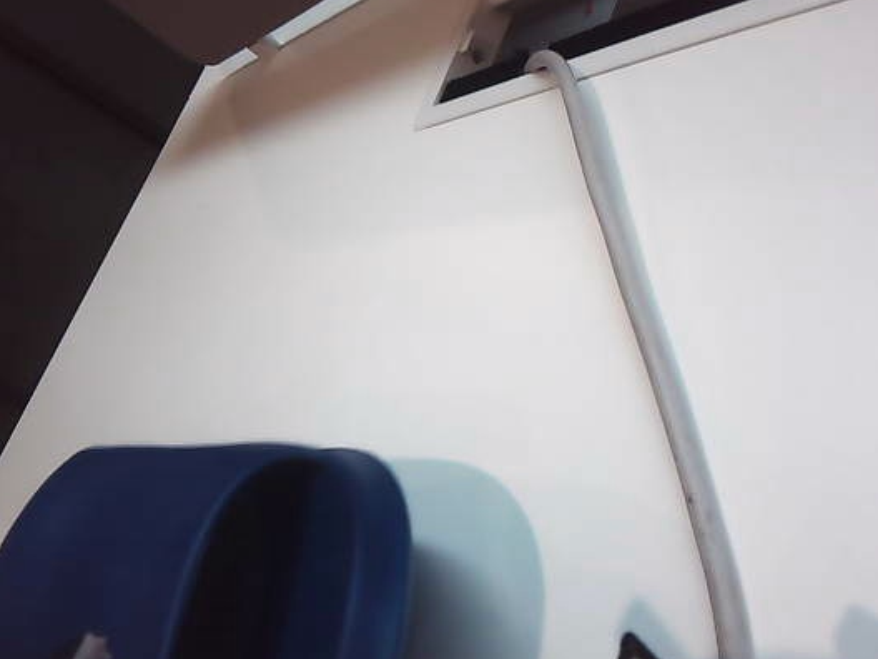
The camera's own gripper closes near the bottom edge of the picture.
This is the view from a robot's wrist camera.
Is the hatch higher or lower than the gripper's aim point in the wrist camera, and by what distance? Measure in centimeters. Up by 1.5 cm.
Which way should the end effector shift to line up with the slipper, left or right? Left.
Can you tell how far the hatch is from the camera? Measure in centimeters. About 38.4 cm.
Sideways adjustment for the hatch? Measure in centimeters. Right by 4.8 cm.
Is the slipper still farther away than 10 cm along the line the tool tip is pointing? No.
